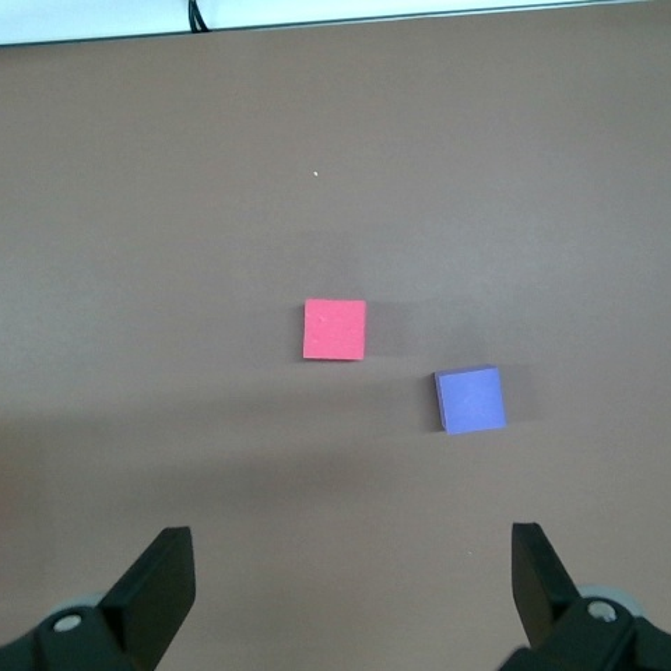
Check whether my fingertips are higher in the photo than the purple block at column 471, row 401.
No.
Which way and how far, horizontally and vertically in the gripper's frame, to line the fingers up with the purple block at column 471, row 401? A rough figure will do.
Right by 10 centimetres, then down by 5 centimetres.
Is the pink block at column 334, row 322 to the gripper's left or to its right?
Left.
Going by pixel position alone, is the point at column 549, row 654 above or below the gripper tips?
Below.
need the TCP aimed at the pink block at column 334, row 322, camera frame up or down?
Up.
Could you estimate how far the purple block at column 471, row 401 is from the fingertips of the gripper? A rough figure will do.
39 centimetres.
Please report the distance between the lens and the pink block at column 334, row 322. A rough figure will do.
54 centimetres.
